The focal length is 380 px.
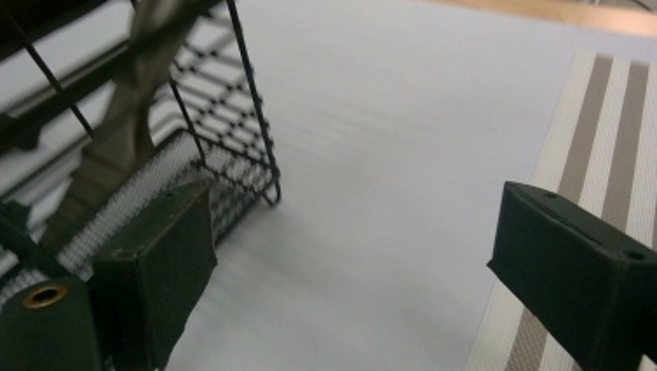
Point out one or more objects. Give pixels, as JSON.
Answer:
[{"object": "pale utensil handle", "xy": [138, 84]}]

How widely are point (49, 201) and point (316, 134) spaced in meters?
0.202

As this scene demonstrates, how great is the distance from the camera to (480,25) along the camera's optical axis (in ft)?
1.114

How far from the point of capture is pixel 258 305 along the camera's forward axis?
0.188m

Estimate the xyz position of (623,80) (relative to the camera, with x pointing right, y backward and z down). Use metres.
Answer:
(0.211, -0.273, -0.075)

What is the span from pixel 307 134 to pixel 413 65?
0.113m

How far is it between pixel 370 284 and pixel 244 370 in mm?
70

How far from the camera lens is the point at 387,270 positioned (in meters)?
0.194

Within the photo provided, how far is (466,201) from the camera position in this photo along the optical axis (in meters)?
0.218

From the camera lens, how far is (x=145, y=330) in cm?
6.5

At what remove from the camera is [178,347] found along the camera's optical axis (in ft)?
0.583

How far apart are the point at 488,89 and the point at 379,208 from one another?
0.135m

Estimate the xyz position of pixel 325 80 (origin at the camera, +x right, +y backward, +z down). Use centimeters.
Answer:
(-0.3, -30.4, -8.4)

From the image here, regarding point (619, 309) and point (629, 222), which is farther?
point (629, 222)

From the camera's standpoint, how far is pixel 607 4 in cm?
157.9

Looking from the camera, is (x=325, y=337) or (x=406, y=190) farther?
(x=406, y=190)

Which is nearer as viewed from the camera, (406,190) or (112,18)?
(406,190)

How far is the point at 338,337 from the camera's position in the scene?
17.5 cm
